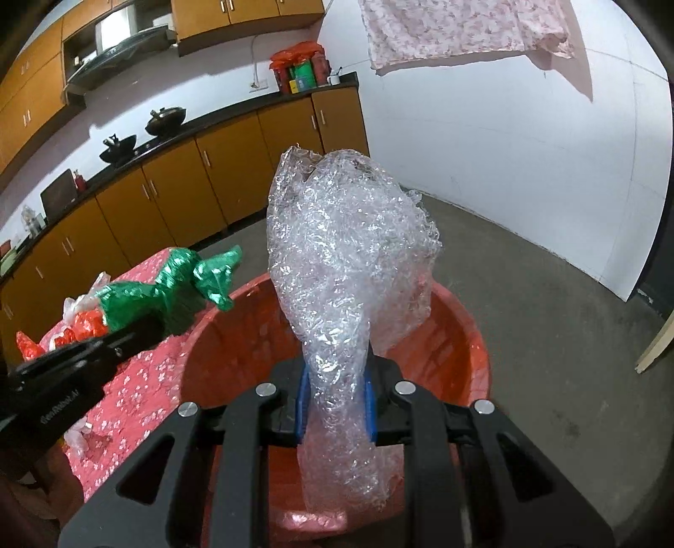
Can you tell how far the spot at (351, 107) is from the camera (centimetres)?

155.9 cm

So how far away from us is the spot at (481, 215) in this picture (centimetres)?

120.0 cm

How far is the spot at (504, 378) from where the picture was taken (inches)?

22.3 in

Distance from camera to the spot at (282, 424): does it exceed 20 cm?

No

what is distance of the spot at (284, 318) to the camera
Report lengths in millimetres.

319 mm

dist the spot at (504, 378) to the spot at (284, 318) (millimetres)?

627 mm

